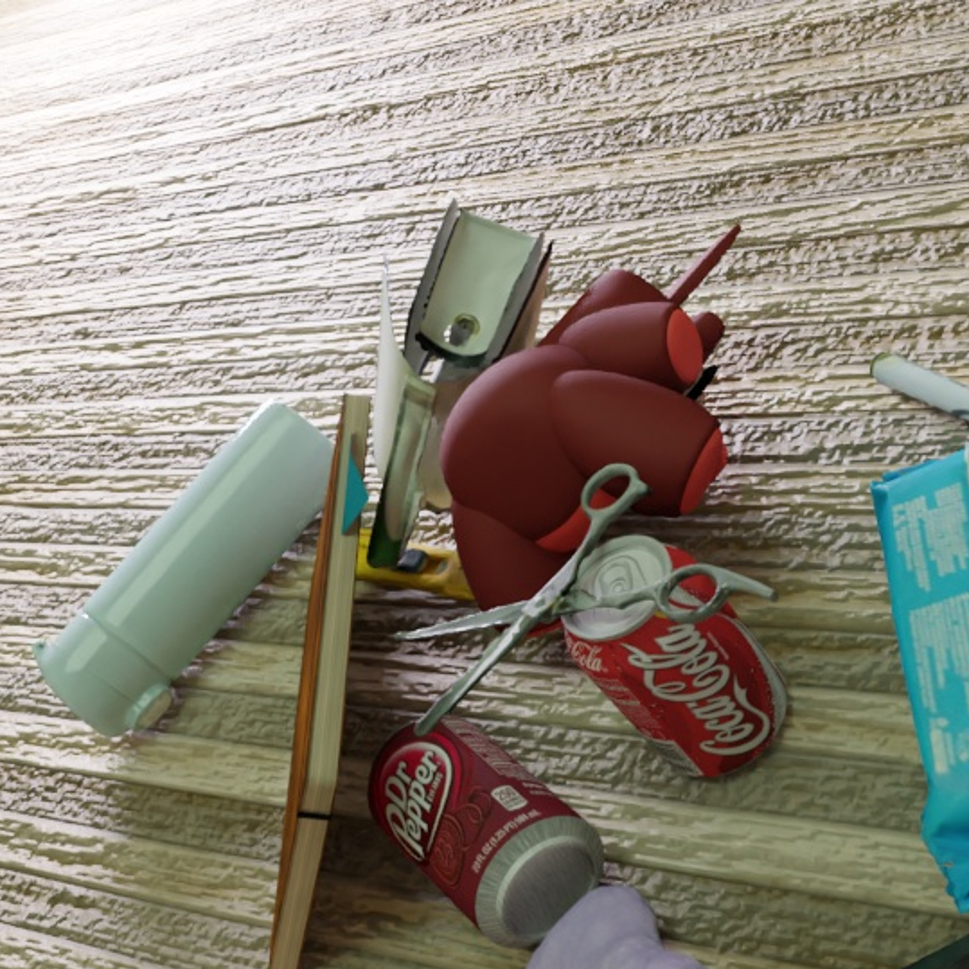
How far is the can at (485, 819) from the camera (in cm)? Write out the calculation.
Edges: (393, 734), (567, 910)
Physical span across the line of sight ≈ 10.8 cm
Span in the image = √((567 - 393)² + (910 - 734)²) = 247 px
Focal length ≈ 1650 px
Distance from the camera = focal length × physical span / span in the image = 1650 × 10.8 / 247 = 72.1 cm
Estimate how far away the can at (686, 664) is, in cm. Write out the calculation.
Edges: (587, 558), (764, 751)
Physical span across the line of sight ≈ 11.0 cm
Span in the image = √((764 - 587)² + (751 - 558)²) = 262 px
Distance from the camera = focal length × physical span / span in the image = 1650 × 11.0 / 262 = 69.3 cm
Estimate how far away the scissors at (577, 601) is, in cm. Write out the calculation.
Edges: (412, 731), (773, 589)
Physical span across the line of sight ≈ 15.2 cm
Span in the image = √((773 - 412)² + (731 - 589)²) = 388 px
Distance from the camera = focal length × physical span / span in the image = 1650 × 15.2 / 388 = 64.6 cm
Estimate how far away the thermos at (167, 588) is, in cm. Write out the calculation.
Edges: (324, 433), (73, 712)
Physical span across the line of sight ≈ 21.3 cm
Span in the image = √((324 - 73)² + (712 - 433)²) = 375 px
Distance from the camera = focal length × physical span / span in the image = 1650 × 21.3 / 375 = 93.7 cm
